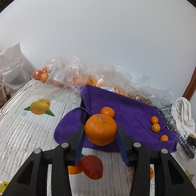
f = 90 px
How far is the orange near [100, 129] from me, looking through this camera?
9.9 centimeters
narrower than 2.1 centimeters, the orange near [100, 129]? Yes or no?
No
